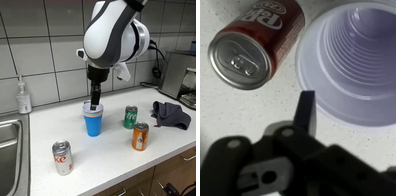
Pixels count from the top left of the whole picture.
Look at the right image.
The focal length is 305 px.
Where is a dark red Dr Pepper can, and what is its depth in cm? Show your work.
Location: (266, 33)
Edge pixels: (240, 17), (278, 65)
Size in pixels = sqrt((278 - 240)^2 + (65 - 17)^2) = 61 px
True size: about 5.4 cm
Depth = focal length * true size / size in pixels = 305 * 5.4 / 61 = 27.0 cm
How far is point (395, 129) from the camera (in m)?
0.388
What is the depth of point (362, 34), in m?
0.312
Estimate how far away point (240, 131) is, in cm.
44.4
